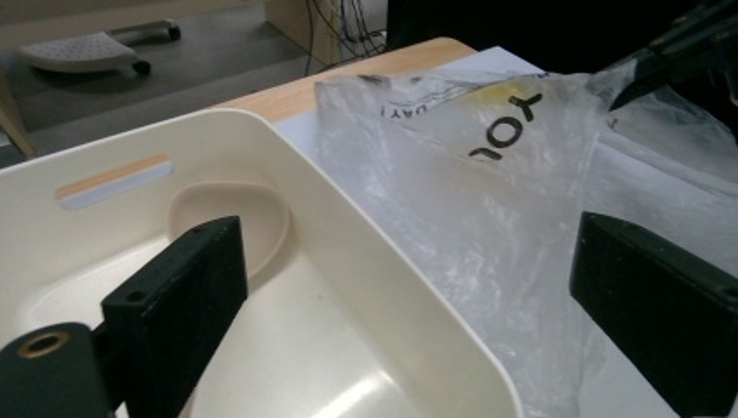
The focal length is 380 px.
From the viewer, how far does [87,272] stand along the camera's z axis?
0.895 feet

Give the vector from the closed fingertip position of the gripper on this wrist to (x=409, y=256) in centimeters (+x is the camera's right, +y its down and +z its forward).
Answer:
(2.4, 3.2, 19.7)

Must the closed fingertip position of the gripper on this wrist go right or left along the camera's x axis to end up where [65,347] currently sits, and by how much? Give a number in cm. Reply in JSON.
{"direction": "left", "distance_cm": 5.4}

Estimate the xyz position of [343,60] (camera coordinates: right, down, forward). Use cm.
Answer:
(-11.7, -68.3, 172.7)

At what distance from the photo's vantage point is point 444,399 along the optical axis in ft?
0.679

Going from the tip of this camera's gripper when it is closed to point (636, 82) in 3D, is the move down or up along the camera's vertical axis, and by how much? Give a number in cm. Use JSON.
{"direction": "up", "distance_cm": 8.7}

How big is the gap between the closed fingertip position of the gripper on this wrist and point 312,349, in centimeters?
17.0

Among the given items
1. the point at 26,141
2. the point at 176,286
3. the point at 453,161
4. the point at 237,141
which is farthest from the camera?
the point at 26,141

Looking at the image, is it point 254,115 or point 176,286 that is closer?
point 176,286

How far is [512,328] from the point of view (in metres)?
0.275

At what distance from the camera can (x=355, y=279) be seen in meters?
0.245

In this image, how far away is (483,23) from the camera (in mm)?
1199

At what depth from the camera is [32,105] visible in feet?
4.498

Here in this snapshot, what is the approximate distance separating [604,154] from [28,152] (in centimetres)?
155.2

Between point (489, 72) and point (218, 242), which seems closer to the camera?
point (218, 242)

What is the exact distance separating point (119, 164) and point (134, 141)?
18 millimetres

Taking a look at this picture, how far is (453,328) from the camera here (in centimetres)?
17.9

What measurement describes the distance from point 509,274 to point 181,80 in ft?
5.344

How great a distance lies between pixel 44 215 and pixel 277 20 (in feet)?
6.291

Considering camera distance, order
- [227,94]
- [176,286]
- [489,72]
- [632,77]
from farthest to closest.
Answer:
1. [227,94]
2. [489,72]
3. [632,77]
4. [176,286]

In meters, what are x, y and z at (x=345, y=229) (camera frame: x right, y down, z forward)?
(-0.015, 0.012, 0.231)

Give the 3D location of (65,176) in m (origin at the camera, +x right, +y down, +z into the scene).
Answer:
(-0.188, -0.020, 0.232)

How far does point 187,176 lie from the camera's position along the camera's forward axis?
28.4 centimetres

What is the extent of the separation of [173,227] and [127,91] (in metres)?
1.518

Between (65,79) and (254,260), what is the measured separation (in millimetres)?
1746

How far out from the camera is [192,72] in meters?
1.597

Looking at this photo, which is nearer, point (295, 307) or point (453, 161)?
point (295, 307)
